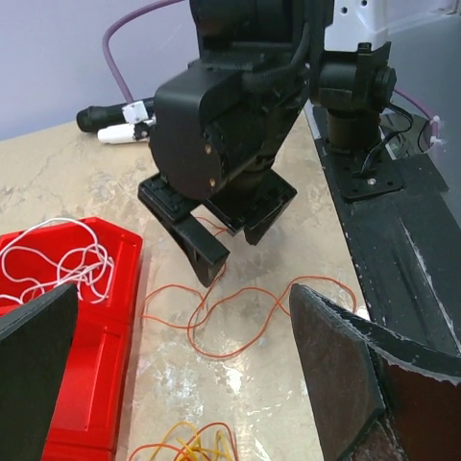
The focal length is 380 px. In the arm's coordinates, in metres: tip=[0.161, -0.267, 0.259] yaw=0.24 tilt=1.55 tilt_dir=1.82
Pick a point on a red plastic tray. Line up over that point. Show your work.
Red plastic tray: at (53, 240)
Going straight down, the gripper lands at: (277, 435)
Error right in the image ≈ -0.244 m
Error up in the image ≈ 0.226 m
Image right, in the arm's axes = (cos(yaw), sin(yaw)) = (cos(0.24), sin(0.24)) = (0.971, 0.238)
Image up, in the arm's axes = (-sin(yaw), cos(yaw)) = (-0.238, 0.971)
Move = error right × image right + error up × image up = -0.244 × (0.971, 0.238) + 0.226 × (-0.238, 0.971) = (-0.291, 0.161) m
Target = tip + move = (0.161, -0.267) + (-0.291, 0.161) = (-0.130, -0.106) m
Distance to move = √((-0.291)² + 0.161²) = 0.333 m
Lined up before moving (within 0.02 m)? 0.333 ≥ 0.02, so no
